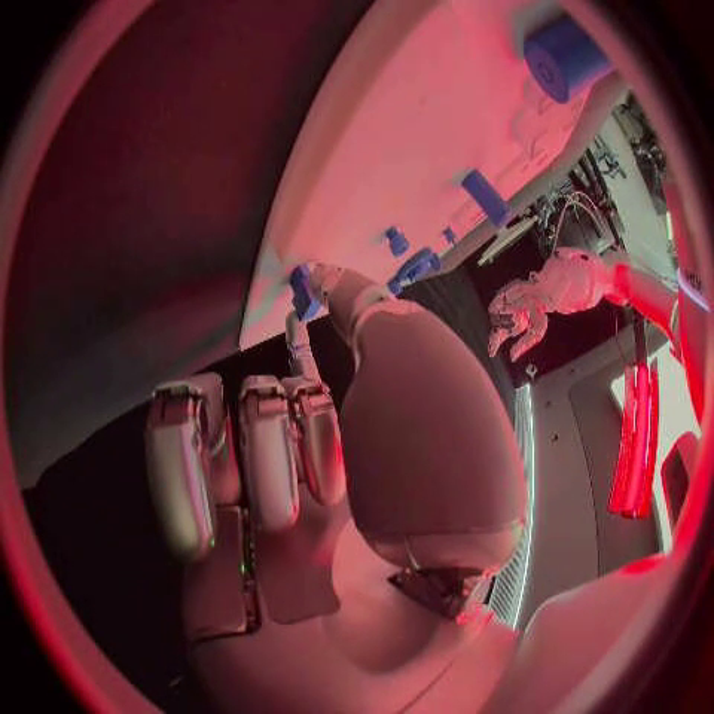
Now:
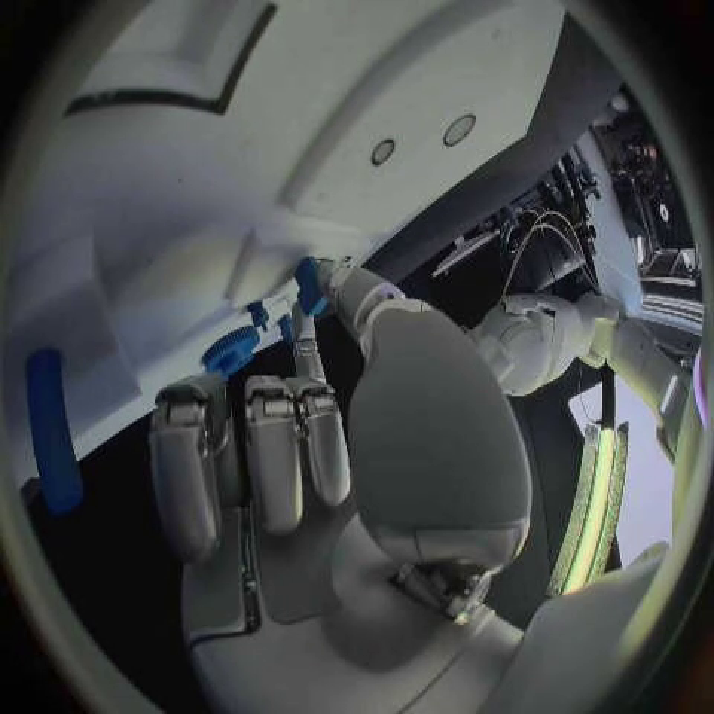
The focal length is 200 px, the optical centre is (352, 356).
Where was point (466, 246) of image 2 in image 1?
[507, 234]
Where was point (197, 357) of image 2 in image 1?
[405, 259]
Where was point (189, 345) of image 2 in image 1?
[420, 241]
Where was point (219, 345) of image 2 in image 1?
[421, 253]
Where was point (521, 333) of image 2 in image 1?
[569, 265]
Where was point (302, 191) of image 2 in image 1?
[504, 178]
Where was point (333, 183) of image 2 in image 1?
[509, 177]
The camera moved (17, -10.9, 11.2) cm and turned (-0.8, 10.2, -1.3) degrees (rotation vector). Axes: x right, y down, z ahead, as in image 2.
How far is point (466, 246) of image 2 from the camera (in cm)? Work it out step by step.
Match in image 1: (507, 234)
Lens distortion: too large to triangulate
Estimated depth ~ 118.6 cm
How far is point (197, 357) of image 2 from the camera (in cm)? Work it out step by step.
Match in image 1: (405, 259)
Lens distortion: too large to triangulate
Estimated depth ~ 15.1 cm
